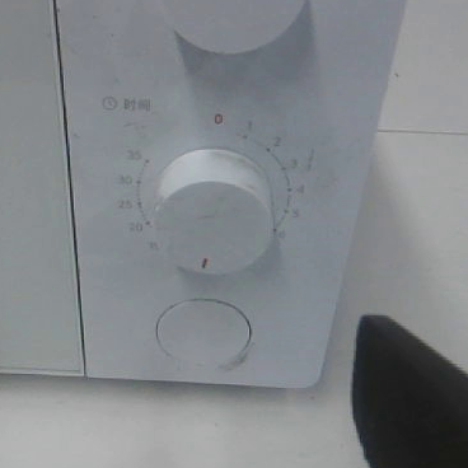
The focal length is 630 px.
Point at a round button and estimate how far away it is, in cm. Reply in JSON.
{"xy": [204, 332], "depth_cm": 23.9}
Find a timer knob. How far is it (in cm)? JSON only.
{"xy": [213, 204], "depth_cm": 18.5}
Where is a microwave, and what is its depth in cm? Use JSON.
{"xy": [85, 129], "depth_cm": 19.3}
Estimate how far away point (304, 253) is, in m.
0.216
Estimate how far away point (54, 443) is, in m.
0.250
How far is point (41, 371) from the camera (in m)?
0.257
